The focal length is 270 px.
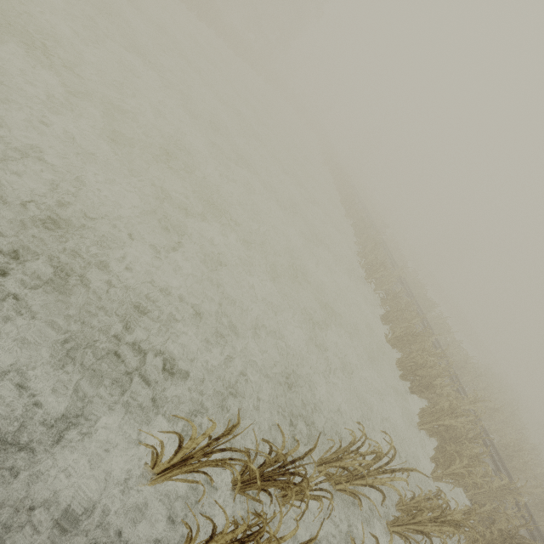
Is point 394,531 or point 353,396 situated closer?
point 394,531

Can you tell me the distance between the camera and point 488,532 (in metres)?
6.75

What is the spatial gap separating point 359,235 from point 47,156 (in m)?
19.7

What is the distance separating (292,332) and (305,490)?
15.3 ft

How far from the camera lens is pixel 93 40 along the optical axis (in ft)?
29.3

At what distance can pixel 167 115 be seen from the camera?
9.92 meters

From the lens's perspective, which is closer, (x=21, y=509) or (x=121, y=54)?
(x=21, y=509)

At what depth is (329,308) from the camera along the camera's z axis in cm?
1058

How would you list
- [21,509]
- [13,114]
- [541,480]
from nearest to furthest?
[21,509] < [13,114] < [541,480]

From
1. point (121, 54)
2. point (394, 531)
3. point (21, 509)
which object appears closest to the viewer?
point (21, 509)

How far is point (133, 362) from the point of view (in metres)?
3.93

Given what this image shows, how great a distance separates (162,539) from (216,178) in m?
9.57

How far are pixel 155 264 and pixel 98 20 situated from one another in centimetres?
1103

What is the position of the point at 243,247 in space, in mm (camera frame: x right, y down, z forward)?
(-883, -751, 8438)

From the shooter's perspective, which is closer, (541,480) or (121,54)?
(121,54)

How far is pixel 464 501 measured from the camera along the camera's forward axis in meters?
9.34

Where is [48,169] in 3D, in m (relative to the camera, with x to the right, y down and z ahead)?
(-3.99, -1.82, 4.84)

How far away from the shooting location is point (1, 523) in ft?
7.55

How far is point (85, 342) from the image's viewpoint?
3.63 metres

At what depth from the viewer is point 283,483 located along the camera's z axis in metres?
3.27

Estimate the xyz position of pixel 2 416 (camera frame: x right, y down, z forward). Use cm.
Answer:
(-265, 142, 267)
